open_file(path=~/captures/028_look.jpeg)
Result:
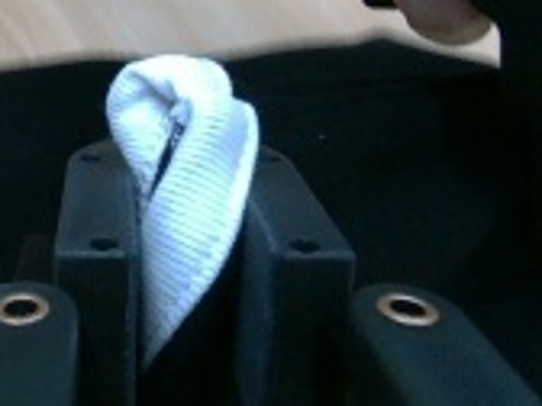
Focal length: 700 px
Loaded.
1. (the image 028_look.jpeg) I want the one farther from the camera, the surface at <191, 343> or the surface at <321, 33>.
The surface at <321, 33>.
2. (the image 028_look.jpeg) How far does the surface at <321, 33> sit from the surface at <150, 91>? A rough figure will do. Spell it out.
Twenty centimetres.
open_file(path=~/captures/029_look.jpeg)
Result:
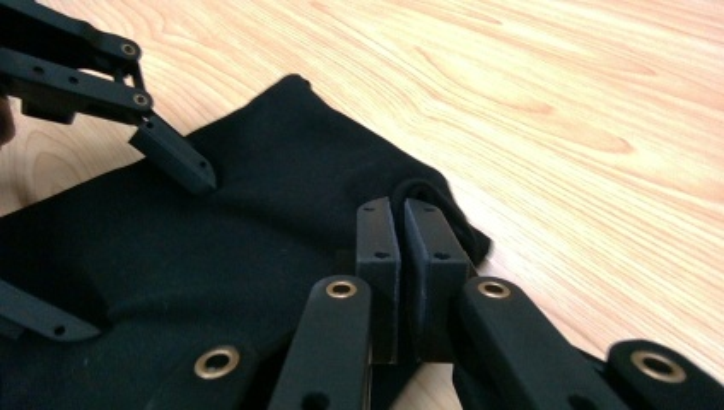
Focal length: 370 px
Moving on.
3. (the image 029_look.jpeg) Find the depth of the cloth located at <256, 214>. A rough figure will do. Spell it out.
Seventeen centimetres.
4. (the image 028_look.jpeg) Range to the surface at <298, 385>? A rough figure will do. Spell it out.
Eight centimetres.
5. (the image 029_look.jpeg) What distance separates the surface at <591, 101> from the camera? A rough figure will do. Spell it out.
Twenty centimetres.
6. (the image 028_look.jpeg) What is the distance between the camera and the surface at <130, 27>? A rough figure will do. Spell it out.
Twenty-six centimetres.
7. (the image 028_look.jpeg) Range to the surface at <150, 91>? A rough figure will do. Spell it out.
Eleven centimetres.
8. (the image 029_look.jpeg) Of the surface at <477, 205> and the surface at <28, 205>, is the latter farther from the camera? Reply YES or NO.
YES.
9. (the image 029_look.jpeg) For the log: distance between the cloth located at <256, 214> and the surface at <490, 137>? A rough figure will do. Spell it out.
Twelve centimetres.
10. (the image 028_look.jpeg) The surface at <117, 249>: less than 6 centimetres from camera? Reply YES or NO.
NO.
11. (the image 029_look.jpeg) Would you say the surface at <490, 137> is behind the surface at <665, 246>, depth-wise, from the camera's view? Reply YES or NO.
YES.
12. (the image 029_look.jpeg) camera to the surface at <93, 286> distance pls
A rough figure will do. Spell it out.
Sixteen centimetres.
